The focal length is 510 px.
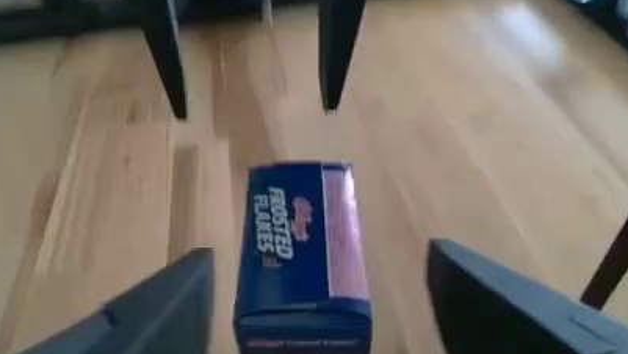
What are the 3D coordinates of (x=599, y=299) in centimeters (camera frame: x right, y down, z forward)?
(12.2, 5.3, 22.8)

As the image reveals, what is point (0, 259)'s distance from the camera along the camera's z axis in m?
0.33

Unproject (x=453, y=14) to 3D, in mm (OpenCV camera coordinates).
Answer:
(149, -176, 561)

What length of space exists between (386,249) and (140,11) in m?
0.21

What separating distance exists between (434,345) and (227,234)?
0.15 meters

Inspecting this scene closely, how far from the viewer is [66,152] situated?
40.9cm

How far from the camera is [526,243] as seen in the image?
325 mm

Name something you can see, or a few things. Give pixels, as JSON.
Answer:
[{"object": "box", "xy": [301, 267]}]

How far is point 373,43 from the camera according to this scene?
522mm

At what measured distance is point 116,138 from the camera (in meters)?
0.42

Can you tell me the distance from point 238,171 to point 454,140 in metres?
0.17

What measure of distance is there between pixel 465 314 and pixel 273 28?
51.0 cm

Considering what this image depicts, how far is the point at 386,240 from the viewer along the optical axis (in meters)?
0.33

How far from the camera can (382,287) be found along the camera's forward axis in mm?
304

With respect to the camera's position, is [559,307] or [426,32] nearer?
[559,307]

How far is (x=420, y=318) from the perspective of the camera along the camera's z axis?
0.942 feet

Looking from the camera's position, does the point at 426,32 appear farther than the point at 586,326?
Yes

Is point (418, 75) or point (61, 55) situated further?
point (61, 55)
